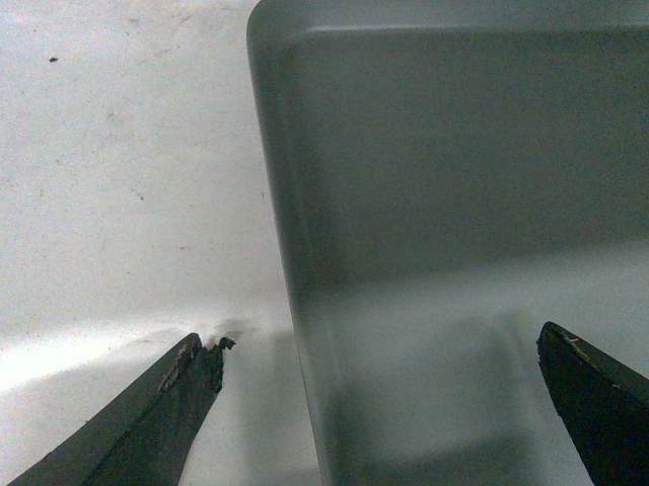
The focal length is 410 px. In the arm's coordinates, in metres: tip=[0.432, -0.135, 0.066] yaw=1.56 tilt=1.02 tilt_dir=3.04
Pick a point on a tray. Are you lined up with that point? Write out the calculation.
Tray: at (456, 201)
Spot straight below the gripper: (355, 352)
Offset right in the picture ≈ 0.036 m
Offset up in the picture ≈ 0.051 m
Picture right, in the arm's axes = (cos(yaw), sin(yaw)) = (cos(1.56), sin(1.56)) = (0.011, 1.000)
Picture up, in the arm's axes = (-sin(yaw), cos(yaw)) = (-1.000, 0.011)
Move = offset right × picture right + offset up × picture up = 0.036 × (0.011, 1.000) + 0.051 × (-1.000, 0.011) = (-0.051, 0.037) m
Goal = tip + move = (0.432, -0.135) + (-0.051, 0.037) = (0.381, -0.098) m
Length of the move = √((-0.051)² + 0.037²) = 0.063 m
Lined up (within 0.02 m)? 0.063 ≥ 0.02, so no
